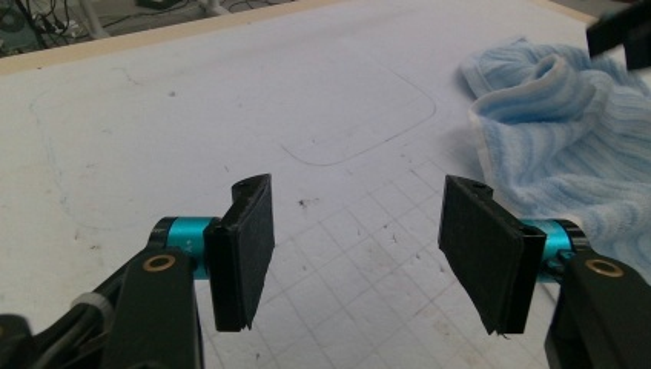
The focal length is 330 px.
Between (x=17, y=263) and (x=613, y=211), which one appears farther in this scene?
(x=613, y=211)

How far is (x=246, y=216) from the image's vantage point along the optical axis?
0.259 ft

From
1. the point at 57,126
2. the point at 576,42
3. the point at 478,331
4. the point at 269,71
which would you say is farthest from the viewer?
the point at 576,42

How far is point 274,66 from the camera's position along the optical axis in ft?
1.02

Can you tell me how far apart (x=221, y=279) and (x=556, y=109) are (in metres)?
0.28

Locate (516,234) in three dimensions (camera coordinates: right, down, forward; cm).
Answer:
(4.1, 1.1, 7.0)

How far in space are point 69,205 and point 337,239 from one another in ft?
0.51

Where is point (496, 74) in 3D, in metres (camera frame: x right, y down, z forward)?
(0.156, -0.098, 0.299)

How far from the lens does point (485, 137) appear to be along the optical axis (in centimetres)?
23.6

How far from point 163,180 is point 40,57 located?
20.8cm

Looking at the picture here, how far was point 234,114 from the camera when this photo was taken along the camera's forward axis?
259 mm

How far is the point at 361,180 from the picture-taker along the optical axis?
0.727 ft

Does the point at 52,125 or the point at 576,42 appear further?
the point at 576,42

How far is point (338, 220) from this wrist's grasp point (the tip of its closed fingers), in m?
0.09

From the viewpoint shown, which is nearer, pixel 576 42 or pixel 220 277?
pixel 220 277

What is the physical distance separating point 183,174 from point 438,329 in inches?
6.80

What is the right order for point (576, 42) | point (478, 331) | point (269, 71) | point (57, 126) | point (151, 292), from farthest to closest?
point (576, 42) > point (269, 71) > point (57, 126) > point (478, 331) > point (151, 292)

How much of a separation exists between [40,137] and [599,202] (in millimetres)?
374

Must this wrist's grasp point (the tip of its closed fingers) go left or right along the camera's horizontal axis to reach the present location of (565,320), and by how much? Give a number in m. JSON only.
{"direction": "right", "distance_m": 0.038}

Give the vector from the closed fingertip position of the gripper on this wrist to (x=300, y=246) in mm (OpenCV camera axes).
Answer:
(-24, 28, 72)

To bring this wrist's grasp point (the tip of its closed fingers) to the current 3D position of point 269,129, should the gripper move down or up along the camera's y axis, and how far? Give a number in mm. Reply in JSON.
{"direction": "up", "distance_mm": 47}

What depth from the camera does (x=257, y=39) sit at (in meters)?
0.35

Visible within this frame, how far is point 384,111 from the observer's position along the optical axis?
0.28 meters

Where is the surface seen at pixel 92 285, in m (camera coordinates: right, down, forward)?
(-0.112, 0.049, 0.160)

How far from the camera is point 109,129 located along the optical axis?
0.774ft

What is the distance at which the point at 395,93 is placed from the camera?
0.30 m

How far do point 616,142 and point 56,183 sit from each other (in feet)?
1.29
